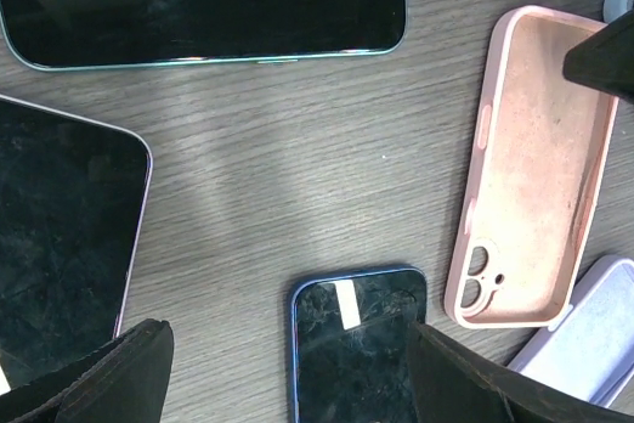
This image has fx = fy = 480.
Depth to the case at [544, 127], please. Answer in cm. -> 23.7 centimeters.
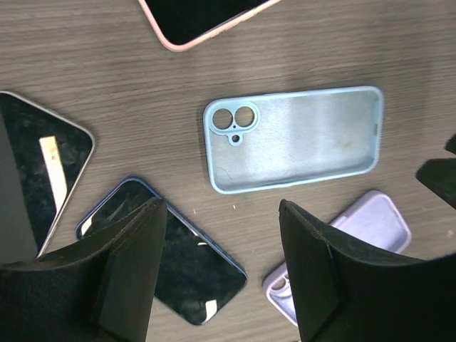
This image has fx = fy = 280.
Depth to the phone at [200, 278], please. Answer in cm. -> 24.9 centimeters.
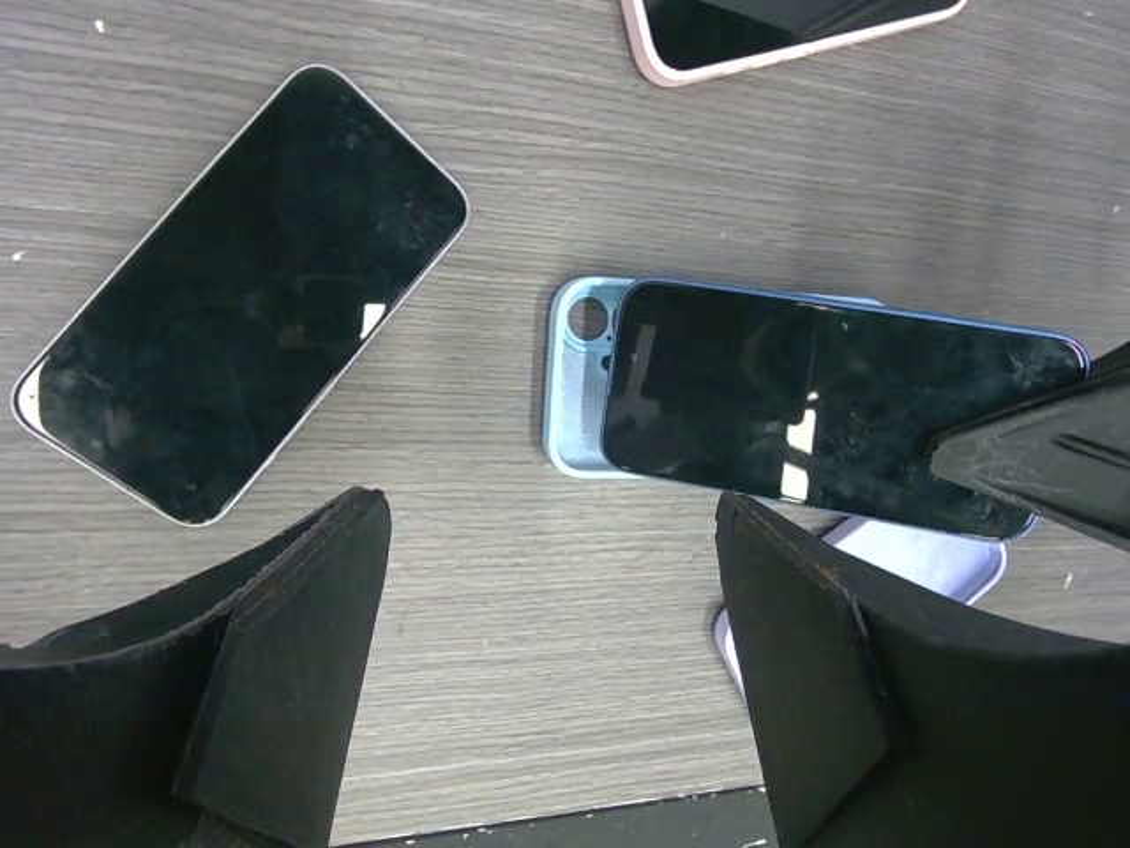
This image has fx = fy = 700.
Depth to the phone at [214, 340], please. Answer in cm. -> 21.9 centimeters.
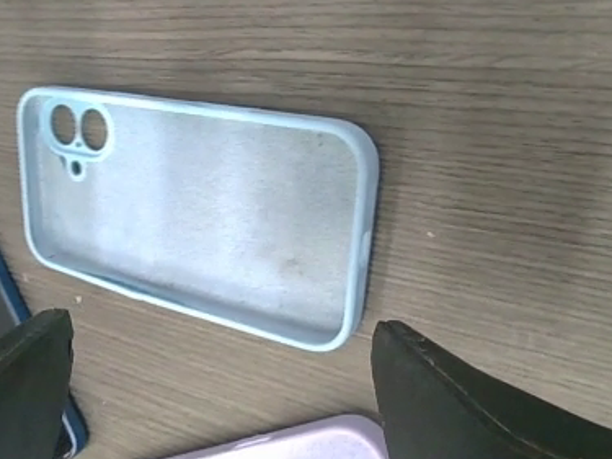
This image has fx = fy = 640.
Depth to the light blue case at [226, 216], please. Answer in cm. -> 22.9 centimeters.
